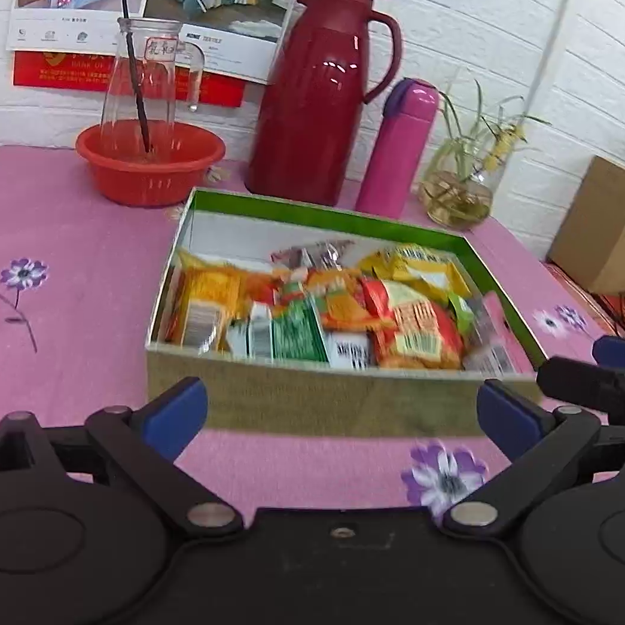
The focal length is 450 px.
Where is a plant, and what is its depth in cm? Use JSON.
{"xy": [458, 190], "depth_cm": 63.4}
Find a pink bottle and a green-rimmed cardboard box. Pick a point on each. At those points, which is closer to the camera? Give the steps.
Pink bottle: at (395, 151), depth ≈ 52.6 cm
Green-rimmed cardboard box: at (332, 399), depth ≈ 25.7 cm
Depths: 25.7 < 52.6
Closer to the camera: green-rimmed cardboard box
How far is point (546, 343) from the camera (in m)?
0.45
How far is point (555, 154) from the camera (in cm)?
76.4
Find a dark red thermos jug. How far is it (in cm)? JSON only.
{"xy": [317, 100], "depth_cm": 50.9}
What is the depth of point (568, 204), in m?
0.84
